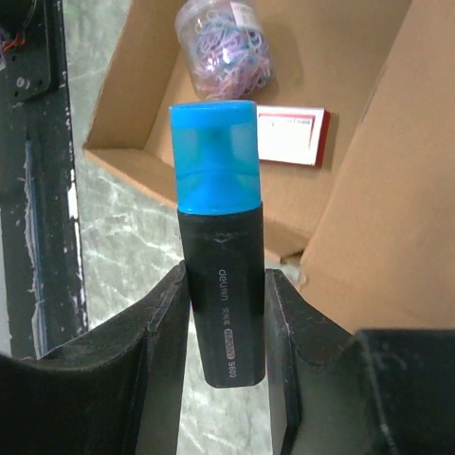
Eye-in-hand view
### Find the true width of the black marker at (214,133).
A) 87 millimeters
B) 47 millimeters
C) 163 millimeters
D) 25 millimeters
D

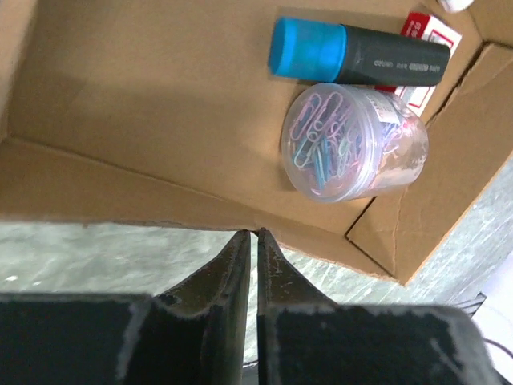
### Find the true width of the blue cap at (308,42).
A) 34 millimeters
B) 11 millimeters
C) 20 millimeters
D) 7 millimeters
A

